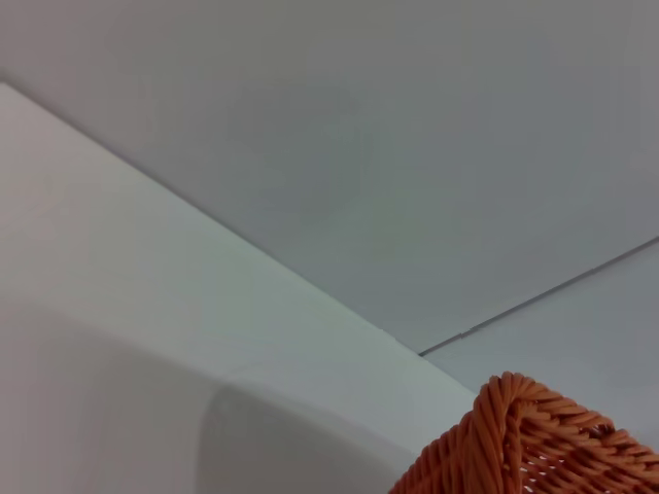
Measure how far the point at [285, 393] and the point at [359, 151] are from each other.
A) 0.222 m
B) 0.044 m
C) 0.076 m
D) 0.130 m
D
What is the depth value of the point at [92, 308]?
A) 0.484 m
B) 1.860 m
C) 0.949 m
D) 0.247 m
D
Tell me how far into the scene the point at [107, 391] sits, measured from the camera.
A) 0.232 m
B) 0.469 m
A
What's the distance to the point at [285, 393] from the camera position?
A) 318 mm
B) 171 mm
A
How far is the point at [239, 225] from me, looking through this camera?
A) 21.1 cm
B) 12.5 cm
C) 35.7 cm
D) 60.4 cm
C
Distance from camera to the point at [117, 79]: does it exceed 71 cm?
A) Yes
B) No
B
